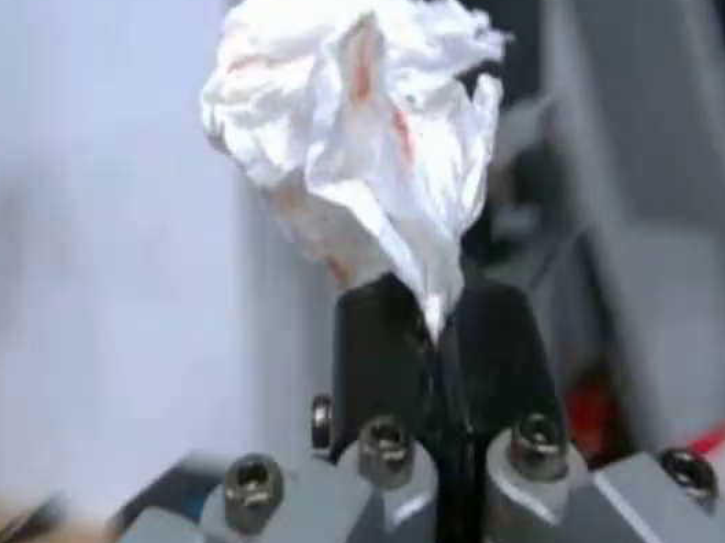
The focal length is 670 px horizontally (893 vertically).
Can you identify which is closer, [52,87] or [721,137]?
[52,87]

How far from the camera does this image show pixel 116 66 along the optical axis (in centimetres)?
77.9

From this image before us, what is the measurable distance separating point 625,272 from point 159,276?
7.421 feet

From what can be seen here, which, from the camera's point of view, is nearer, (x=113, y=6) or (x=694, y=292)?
(x=113, y=6)

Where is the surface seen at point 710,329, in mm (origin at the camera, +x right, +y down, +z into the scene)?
(1339, 171, 2577)

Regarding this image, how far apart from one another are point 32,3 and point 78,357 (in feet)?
1.108

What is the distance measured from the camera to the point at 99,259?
83.5 cm

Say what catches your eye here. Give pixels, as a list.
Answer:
- red-stained tissue (343, 98)

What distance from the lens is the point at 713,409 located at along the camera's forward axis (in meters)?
2.619

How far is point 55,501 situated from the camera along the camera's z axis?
0.915 metres

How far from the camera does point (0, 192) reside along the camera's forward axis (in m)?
0.889

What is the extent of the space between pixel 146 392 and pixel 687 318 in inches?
92.05

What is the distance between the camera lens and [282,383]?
82.7 centimetres

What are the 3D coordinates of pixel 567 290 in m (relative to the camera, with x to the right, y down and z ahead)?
(0.793, 0.057, 2.597)

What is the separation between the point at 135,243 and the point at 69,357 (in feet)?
0.570

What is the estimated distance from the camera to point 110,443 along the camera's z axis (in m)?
0.873

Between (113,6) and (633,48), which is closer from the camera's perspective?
(113,6)

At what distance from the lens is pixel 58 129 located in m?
0.830
